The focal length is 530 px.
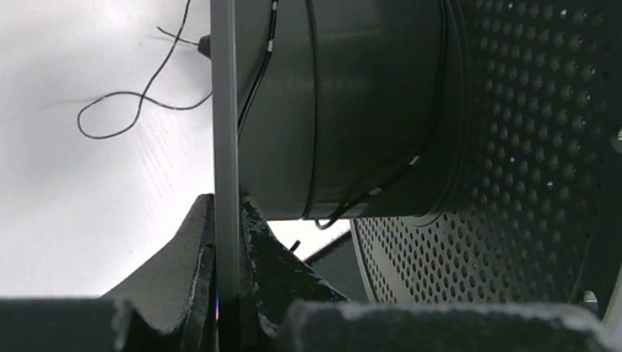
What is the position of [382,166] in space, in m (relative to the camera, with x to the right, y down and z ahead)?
(0.019, -0.003, 0.153)

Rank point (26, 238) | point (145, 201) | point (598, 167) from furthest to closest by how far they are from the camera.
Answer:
point (145, 201), point (26, 238), point (598, 167)

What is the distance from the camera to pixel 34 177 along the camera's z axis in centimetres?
36.6

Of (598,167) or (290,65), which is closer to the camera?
(598,167)

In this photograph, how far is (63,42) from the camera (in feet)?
1.25

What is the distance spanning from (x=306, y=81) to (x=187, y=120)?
0.31m

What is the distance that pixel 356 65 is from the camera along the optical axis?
0.15 meters

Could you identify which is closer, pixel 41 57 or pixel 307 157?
pixel 307 157

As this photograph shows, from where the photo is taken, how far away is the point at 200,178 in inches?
17.19

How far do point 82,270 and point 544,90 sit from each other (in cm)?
35.5

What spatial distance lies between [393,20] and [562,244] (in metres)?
0.07

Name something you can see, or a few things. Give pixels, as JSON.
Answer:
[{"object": "thin flange", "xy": [222, 25]}, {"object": "cable", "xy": [313, 61]}]

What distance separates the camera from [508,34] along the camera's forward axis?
12.3 centimetres

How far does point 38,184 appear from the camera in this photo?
1.203ft

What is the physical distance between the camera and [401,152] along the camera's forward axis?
15.3 cm

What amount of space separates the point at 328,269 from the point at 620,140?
16.28 inches

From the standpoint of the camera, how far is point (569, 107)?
0.11 m

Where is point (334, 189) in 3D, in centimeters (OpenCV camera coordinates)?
(0.6, 0.4, 15.3)
